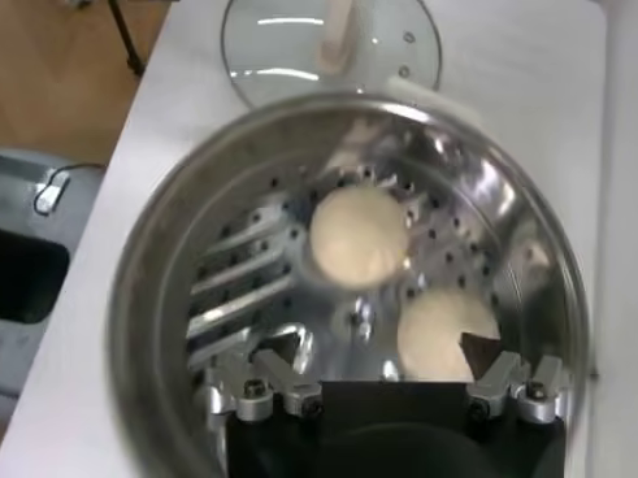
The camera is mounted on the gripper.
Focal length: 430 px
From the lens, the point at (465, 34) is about 575 millimetres away.
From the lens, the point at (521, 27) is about 587 millimetres away.
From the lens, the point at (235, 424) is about 144 millimetres away.
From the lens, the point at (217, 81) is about 537 millimetres away.
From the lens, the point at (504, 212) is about 314 millimetres away.
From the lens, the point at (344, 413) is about 146 millimetres away.
